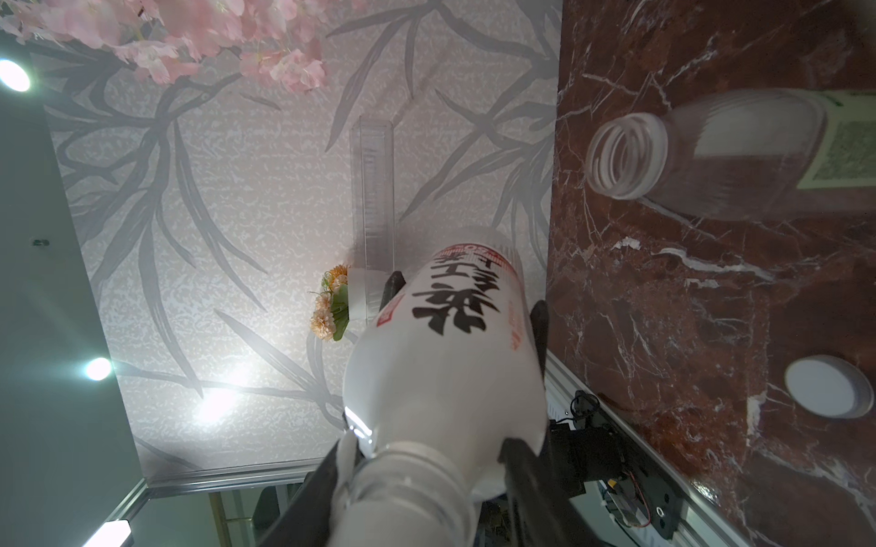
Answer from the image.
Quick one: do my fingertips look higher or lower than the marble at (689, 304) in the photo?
Lower.

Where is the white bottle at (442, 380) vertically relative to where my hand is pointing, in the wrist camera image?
Up: 0.9 in.

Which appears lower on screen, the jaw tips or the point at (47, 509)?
The point at (47, 509).

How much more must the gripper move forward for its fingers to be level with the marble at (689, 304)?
8.9 in.

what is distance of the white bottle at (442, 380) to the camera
3.4 in.

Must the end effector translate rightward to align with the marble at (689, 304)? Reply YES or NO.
YES.

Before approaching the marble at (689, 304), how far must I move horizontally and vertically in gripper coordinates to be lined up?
Right: 11.1 in, then down: 3.4 in.

